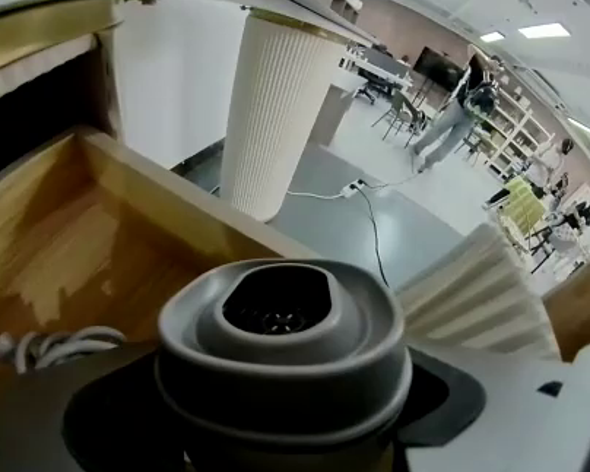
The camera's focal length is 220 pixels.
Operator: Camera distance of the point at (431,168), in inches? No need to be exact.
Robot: About 103 in
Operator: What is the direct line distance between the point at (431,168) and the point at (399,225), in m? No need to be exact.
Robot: About 2.08 m
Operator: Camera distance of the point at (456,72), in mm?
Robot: About 3659 mm
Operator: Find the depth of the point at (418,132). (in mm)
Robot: About 3292 mm
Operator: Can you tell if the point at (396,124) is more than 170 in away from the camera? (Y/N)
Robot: N
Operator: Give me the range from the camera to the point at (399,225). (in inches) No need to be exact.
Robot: About 46 in
